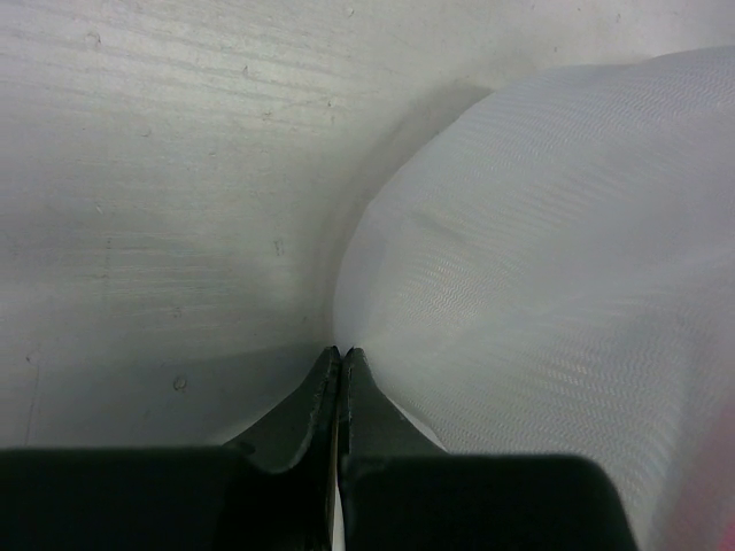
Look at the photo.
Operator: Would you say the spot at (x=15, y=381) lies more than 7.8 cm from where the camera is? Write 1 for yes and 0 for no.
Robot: 1
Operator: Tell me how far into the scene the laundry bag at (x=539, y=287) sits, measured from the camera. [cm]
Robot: ~17.5 cm
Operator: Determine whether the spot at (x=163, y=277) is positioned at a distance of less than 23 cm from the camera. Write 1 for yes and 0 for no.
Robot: 1
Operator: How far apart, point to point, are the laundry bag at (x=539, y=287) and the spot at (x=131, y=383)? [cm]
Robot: ~14.3 cm
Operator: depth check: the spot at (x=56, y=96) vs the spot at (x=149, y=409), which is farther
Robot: the spot at (x=149, y=409)
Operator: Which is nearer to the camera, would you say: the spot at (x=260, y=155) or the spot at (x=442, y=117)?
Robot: the spot at (x=260, y=155)
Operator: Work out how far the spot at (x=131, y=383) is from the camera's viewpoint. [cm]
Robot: ~11.6 cm
